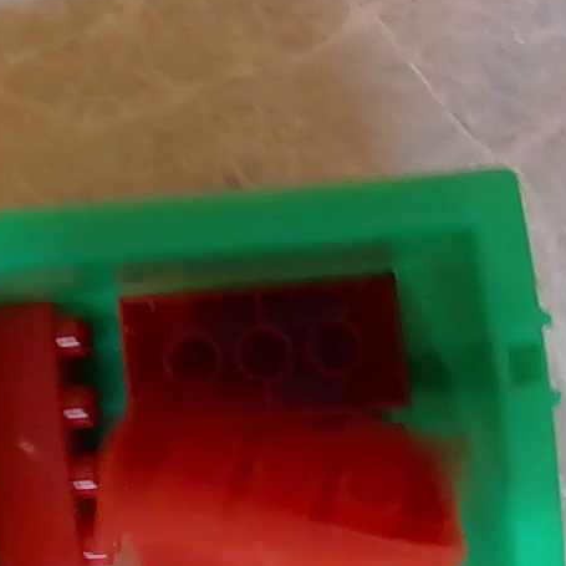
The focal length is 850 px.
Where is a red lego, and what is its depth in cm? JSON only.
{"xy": [307, 346], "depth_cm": 18.8}
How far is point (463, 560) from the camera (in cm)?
15.5
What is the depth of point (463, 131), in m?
0.226
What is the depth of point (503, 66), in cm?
23.0
